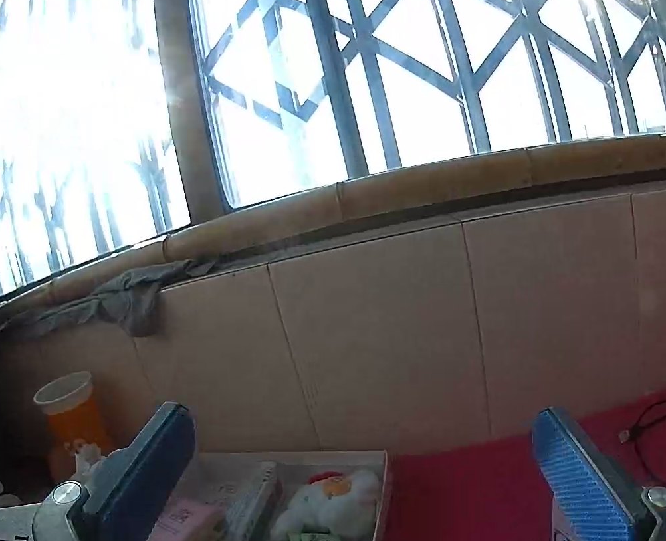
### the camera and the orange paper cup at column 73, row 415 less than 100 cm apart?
Yes

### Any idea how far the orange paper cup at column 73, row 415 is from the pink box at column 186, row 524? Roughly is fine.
22 cm

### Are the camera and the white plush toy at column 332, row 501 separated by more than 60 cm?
No

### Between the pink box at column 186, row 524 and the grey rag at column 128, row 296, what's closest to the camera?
The pink box

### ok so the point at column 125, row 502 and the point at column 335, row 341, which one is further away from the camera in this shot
The point at column 335, row 341

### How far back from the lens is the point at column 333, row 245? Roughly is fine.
41 cm

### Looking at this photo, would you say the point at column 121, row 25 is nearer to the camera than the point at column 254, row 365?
No

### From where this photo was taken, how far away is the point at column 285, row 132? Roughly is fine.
60 cm

